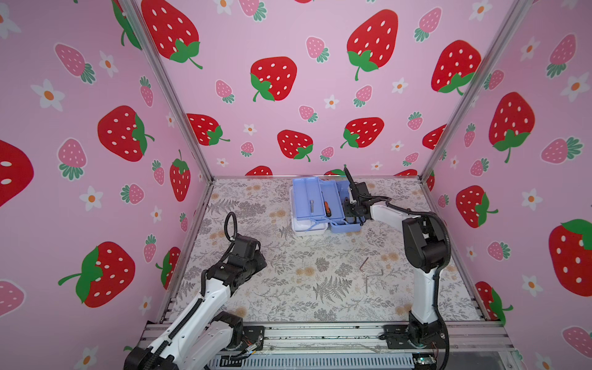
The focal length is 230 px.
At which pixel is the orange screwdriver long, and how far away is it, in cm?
(327, 207), 100.0 cm
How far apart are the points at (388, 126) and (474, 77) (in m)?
0.346
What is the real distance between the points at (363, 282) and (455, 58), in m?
0.897
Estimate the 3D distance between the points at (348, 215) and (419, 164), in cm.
56.6
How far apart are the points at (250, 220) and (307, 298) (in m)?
0.440
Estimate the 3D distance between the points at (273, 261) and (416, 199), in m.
0.777
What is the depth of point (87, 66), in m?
0.573
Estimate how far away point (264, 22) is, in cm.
74.9
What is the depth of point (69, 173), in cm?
53.2
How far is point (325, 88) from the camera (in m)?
0.921
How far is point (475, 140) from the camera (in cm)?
91.0
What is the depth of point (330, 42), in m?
0.795
